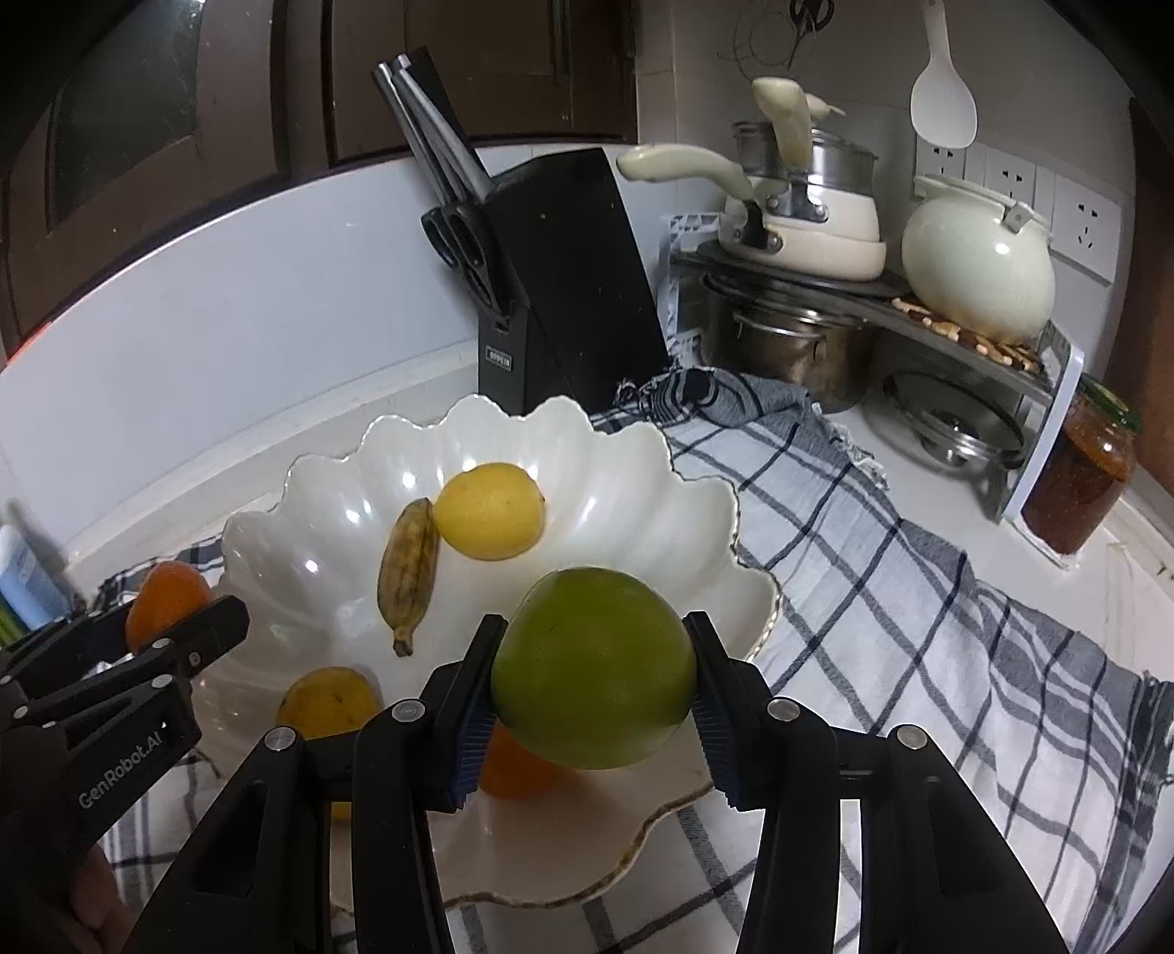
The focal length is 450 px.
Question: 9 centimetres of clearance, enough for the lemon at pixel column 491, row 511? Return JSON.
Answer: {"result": true}

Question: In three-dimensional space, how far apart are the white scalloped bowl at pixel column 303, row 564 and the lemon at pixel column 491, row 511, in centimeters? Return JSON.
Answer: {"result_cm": 12.9}

